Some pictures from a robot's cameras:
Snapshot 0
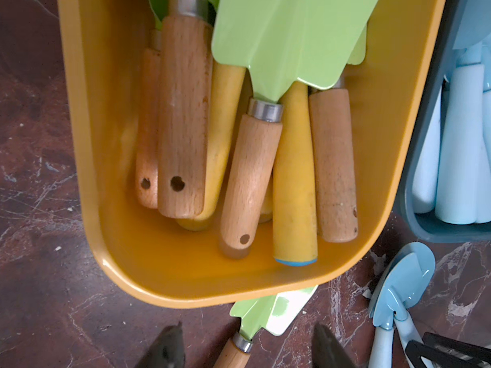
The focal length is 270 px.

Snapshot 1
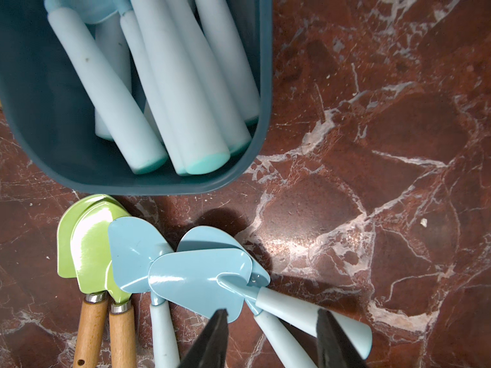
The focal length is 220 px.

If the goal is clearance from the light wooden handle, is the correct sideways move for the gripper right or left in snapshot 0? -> Left
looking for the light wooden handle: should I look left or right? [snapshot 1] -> Left
